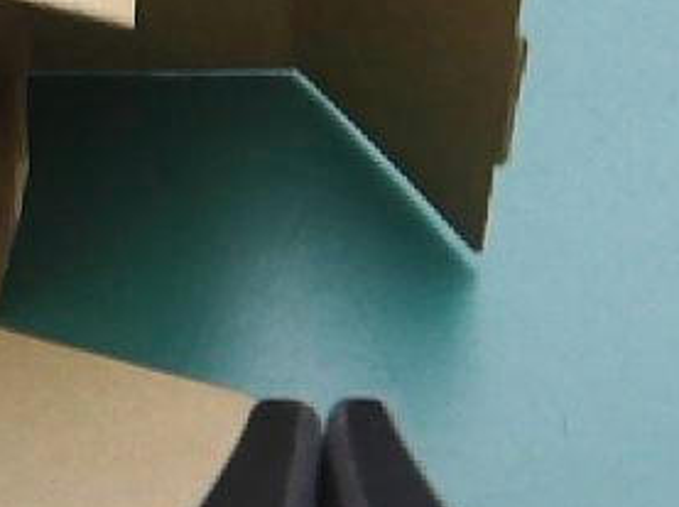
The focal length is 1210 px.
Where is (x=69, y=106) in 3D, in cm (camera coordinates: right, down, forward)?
(-9.6, -5.2, 42.6)

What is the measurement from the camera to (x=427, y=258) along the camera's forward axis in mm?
402

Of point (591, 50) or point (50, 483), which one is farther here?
point (591, 50)

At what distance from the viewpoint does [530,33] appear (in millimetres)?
440

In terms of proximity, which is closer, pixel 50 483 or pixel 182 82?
pixel 50 483

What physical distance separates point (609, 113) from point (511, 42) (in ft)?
0.441

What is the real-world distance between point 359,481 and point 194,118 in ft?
1.095

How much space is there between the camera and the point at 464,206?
385 millimetres

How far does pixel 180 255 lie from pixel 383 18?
0.110m

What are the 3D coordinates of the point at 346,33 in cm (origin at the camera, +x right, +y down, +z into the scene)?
(0.2, -6.9, 37.4)

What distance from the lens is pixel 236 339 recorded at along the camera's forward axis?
1.278 ft

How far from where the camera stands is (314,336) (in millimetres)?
390

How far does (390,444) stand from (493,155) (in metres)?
0.246

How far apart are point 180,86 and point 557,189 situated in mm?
138

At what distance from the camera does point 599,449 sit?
37.6 cm

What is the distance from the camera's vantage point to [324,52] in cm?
39.8

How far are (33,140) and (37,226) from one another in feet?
0.111

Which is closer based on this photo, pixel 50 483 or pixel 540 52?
pixel 50 483

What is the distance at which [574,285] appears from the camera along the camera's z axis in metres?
0.398

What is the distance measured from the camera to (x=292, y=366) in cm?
38.6

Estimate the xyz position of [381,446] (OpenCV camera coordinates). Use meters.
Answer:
(0.004, 0.017, 0.108)
